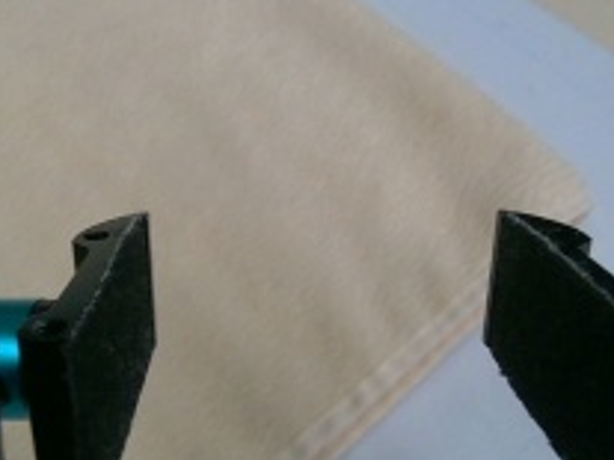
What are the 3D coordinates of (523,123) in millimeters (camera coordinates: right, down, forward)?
(81, -40, 251)

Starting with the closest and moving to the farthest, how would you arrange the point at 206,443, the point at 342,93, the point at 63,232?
the point at 206,443 → the point at 63,232 → the point at 342,93

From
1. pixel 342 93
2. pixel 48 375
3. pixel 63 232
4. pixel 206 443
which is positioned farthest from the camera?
pixel 342 93

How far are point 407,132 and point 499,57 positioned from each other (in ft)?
0.181

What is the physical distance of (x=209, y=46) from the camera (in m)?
0.262

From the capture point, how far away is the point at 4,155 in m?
0.231

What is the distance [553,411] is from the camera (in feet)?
0.289

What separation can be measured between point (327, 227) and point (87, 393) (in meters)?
0.157

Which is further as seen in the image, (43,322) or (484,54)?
(484,54)

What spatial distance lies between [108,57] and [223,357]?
13.6 cm

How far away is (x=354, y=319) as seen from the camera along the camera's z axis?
0.683ft

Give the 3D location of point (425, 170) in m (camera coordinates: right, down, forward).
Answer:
(0.042, -0.021, 0.237)

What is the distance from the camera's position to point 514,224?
3.88 inches

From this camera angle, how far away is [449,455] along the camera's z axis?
19.0 centimetres

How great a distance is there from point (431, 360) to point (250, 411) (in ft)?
0.191

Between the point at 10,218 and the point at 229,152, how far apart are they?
0.081 metres

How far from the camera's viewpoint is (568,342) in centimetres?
8.5

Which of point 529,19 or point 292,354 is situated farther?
point 529,19

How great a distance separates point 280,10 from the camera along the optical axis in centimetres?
27.4

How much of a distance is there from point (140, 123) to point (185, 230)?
0.051m

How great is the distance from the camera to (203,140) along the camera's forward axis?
0.239 meters

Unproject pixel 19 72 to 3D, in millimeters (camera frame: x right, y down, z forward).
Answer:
(-116, -63, 251)

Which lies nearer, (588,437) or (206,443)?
(588,437)
